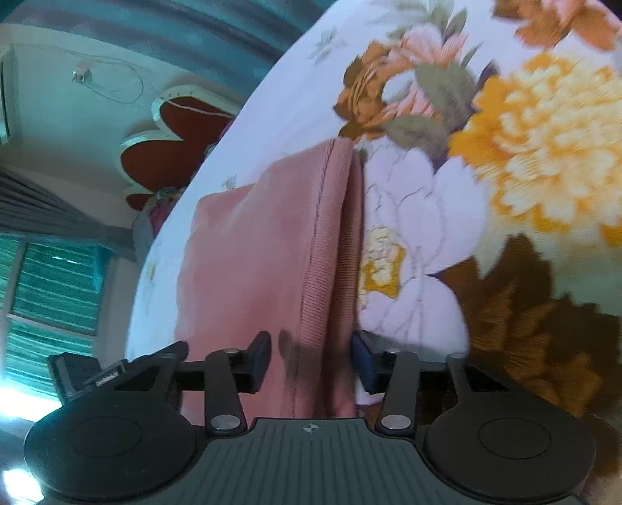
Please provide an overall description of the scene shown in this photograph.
The photograph shows a tilted view of a bedroom, with a folded pink cloth item lying on a bed covered in a floral-patterned sheet. A dark two-jawed gripper extends in from the bottom edge, its jaws on either side of the cloth. Curtains, a window and a brown panel with a scalloped pale border are visible in the background.
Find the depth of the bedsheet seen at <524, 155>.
10.2 centimeters
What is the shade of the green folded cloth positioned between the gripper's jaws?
The folded cloth is pink, not green.
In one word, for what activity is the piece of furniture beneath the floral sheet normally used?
Sleeping
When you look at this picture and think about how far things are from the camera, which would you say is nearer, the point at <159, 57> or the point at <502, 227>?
the point at <502, 227>
